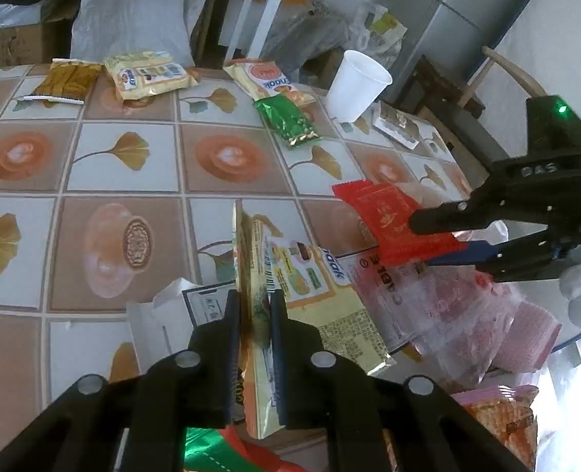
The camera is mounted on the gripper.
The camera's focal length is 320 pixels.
1. What is the distance between the camera and the point at <138, 41>?
Options: 0.446 meters | 0.980 meters
0.980 meters
2. Which is further off, the point at <305, 419> or the point at <176, 136>?
Options: the point at <176, 136> | the point at <305, 419>
the point at <176, 136>
3. How distant is the point at <176, 136> from the point at <200, 103>?
Options: 0.069 meters | 0.017 meters | 0.034 meters | 0.009 meters
0.069 meters
4. What's the 3D distance the point at <54, 222> to the point at <333, 430>?
Options: 0.099 meters | 0.045 meters | 0.217 meters | 0.021 meters
0.217 meters
5. What distance is there between the point at <138, 41> and the point at <305, 419>?
Options: 2.463 meters | 1.367 meters
1.367 meters
6. How far is the point at <54, 222> from where the picture was taken?
Options: 0.177 meters | 0.262 meters | 0.120 meters
0.177 meters
7. Which one's nearer, the point at <126, 196> or the point at <200, 103>?
Options: the point at <200, 103> | the point at <126, 196>
the point at <126, 196>
